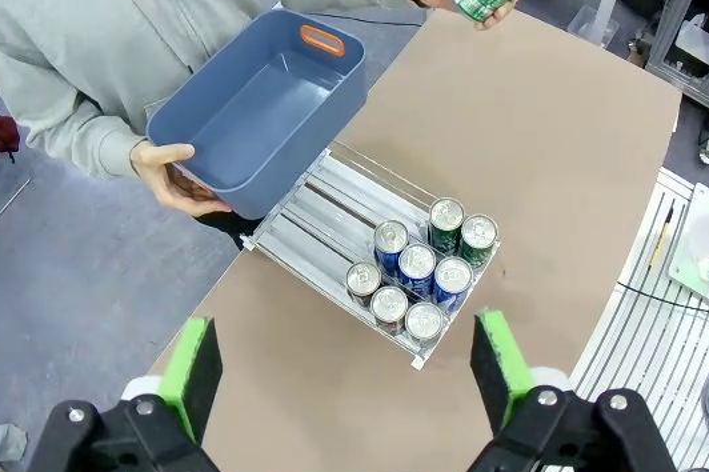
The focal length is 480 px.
1. How wide does the empty blue bin at pixel (260, 106) measure? (in centimetres) Answer in JSON.
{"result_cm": 29.1}
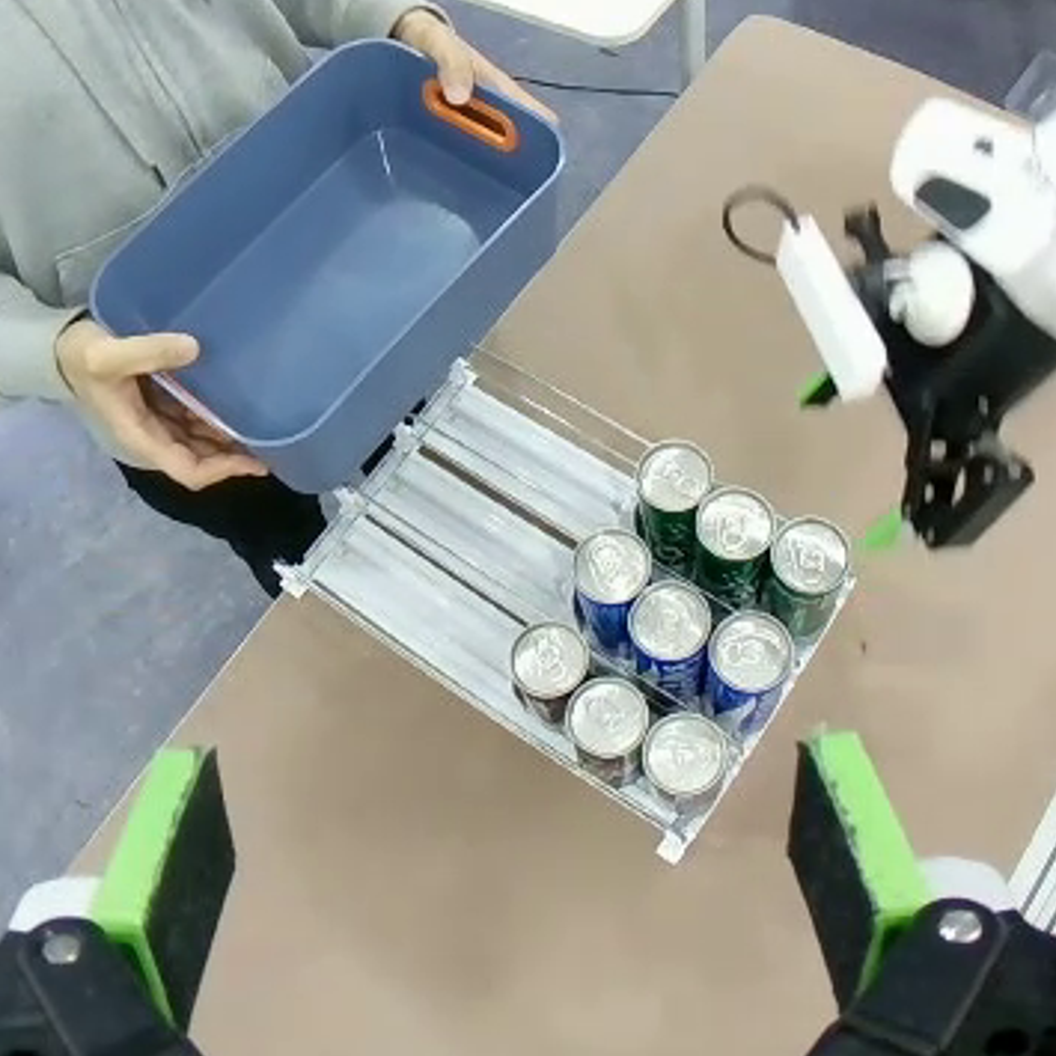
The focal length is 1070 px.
2. How wide does the bin at pixel (319, 275) measure? (in centimetres) Answer in JSON.
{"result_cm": 27.3}
